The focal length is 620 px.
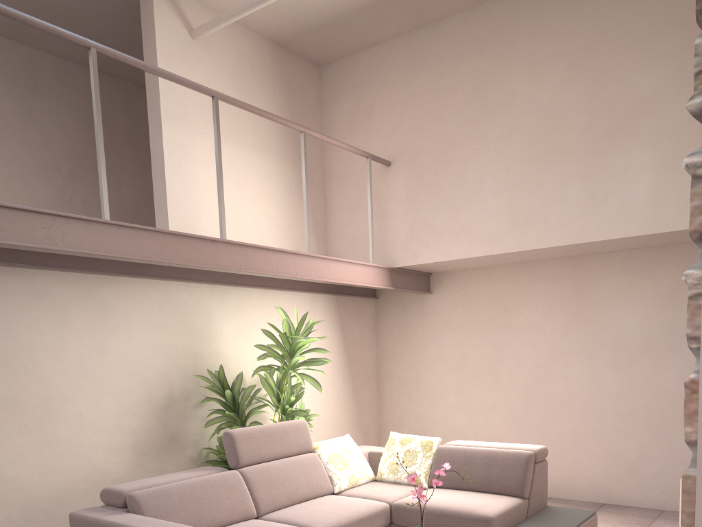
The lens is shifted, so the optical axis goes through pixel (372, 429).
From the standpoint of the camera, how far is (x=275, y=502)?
4202 millimetres

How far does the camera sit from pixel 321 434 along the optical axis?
247 inches

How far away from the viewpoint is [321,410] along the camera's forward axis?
627 cm

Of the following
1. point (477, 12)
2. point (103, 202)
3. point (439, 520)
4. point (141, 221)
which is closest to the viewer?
point (103, 202)

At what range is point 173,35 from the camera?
15.8 feet

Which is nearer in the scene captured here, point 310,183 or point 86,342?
point 86,342

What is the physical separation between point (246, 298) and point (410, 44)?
107 inches

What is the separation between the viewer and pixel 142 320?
4586 millimetres

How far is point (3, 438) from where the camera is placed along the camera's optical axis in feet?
12.6

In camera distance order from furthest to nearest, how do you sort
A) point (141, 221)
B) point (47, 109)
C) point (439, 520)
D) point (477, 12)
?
point (141, 221) → point (47, 109) → point (477, 12) → point (439, 520)

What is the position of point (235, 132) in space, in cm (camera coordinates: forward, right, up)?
(533, -117, 255)

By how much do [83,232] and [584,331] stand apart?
4140mm

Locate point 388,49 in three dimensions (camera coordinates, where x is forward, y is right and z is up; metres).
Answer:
(5.69, 0.15, 3.48)

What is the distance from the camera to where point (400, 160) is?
5.75m

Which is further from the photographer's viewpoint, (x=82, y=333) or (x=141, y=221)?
(x=141, y=221)

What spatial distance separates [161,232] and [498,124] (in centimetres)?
299

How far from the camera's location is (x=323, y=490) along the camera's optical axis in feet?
15.1

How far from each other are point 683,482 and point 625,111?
502cm

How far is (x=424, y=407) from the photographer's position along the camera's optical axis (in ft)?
22.0

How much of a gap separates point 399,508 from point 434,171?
10.2ft

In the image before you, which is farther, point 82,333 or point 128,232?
point 82,333

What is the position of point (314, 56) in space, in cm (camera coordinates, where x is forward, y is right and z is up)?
(593, -55, 356)

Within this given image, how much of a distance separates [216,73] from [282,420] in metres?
2.94
